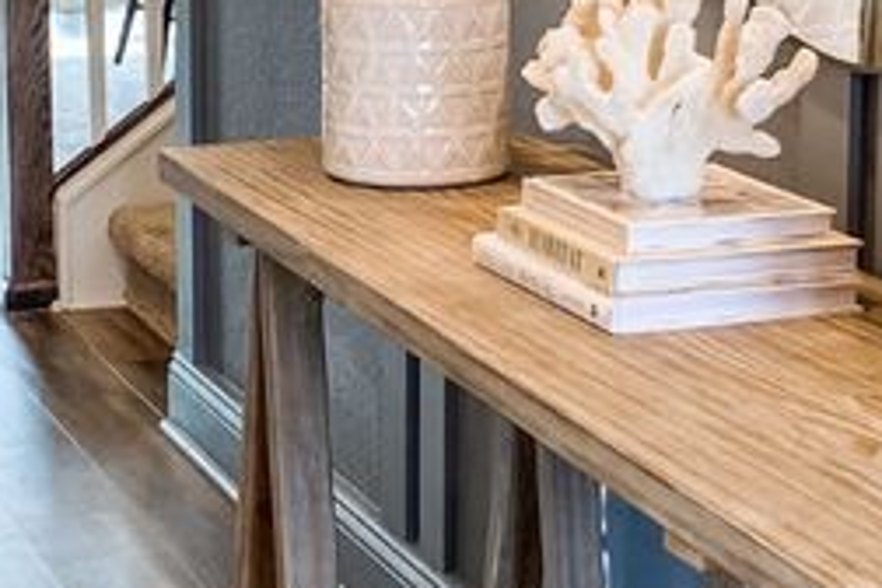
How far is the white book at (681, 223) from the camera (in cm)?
207.8
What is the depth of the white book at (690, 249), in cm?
205.3
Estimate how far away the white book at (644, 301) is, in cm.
205.3
